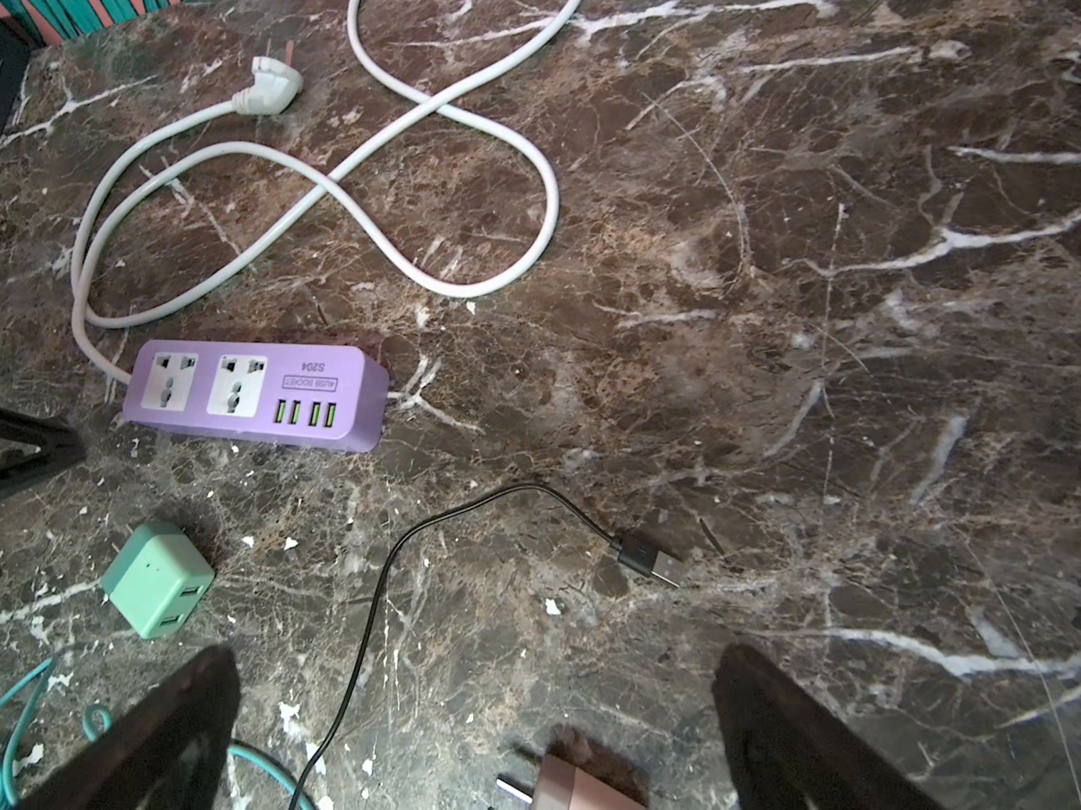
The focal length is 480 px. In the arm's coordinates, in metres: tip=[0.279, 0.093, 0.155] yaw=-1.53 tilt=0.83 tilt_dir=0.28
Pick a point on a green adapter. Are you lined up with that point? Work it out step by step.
Green adapter: at (158, 580)
Going straight down, the gripper lands at: (553, 613)
Offset right in the picture ≈ -0.210 m
Offset up in the picture ≈ 0.014 m
Picture right, in the arm's axes = (cos(yaw), sin(yaw)) = (cos(-1.53), sin(-1.53)) = (0.041, -0.999)
Picture up, in the arm's axes = (-sin(yaw), cos(yaw)) = (0.999, 0.041)
Move = offset right × picture right + offset up × picture up = -0.210 × (0.041, -0.999) + 0.014 × (0.999, 0.041) = (0.005, 0.210) m
Goal = tip + move = (0.279, 0.093) + (0.005, 0.210) = (0.284, 0.303) m
Length of the move = √(0.005² + 0.210²) = 0.210 m
Lined up (within 0.02 m)? 0.210 ≥ 0.02, so no
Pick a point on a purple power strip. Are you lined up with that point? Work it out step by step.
Purple power strip: at (262, 392)
Going straight down, the gripper lands at: (553, 613)
Offset right in the picture ≈ -0.152 m
Offset up in the picture ≈ 0.106 m
Picture right, in the arm's axes = (cos(yaw), sin(yaw)) = (cos(-1.53), sin(-1.53)) = (0.041, -0.999)
Picture up, in the arm's axes = (-sin(yaw), cos(yaw)) = (0.999, 0.041)
Move = offset right × picture right + offset up × picture up = -0.152 × (0.041, -0.999) + 0.106 × (0.999, 0.041) = (0.100, 0.156) m
Goal = tip + move = (0.279, 0.093) + (0.100, 0.156) = (0.379, 0.249) m
Length of the move = √(0.100² + 0.156²) = 0.185 m
Lined up (within 0.02 m)? 0.185 ≥ 0.02, so no
